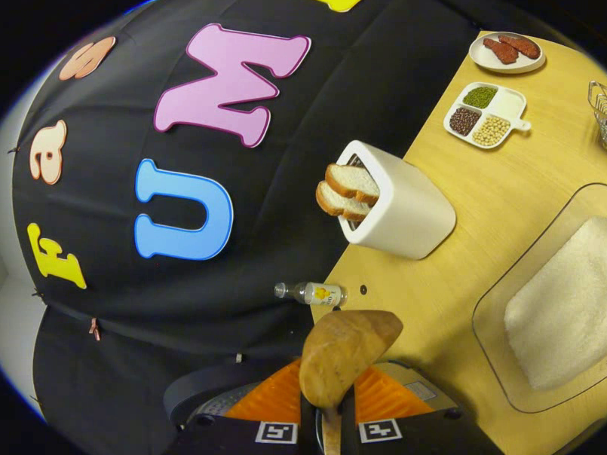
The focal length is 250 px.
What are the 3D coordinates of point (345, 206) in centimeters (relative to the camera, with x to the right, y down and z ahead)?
(6.6, -3.9, 37.7)

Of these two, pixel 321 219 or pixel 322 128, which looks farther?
pixel 321 219

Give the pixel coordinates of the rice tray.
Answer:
(574,300)

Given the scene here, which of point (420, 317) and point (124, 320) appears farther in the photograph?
point (124, 320)

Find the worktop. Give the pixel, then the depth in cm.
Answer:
(442,289), 36.3 cm

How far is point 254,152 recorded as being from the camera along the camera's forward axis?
59.1 centimetres

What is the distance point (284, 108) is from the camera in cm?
53.5

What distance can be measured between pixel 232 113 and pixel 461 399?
0.835 meters

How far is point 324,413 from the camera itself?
0.074 meters

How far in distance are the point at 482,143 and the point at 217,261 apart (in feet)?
2.590

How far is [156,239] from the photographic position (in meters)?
0.677

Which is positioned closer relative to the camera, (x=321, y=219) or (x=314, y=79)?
(x=314, y=79)

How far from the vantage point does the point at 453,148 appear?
0.395 m

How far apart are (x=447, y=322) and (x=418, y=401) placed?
34.3 centimetres

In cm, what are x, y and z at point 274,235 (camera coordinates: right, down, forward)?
(-8.9, 2.6, 72.6)

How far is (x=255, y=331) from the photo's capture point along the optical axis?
892mm

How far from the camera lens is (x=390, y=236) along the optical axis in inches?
14.04

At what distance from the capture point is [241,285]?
2.619 ft

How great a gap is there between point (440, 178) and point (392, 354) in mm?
433
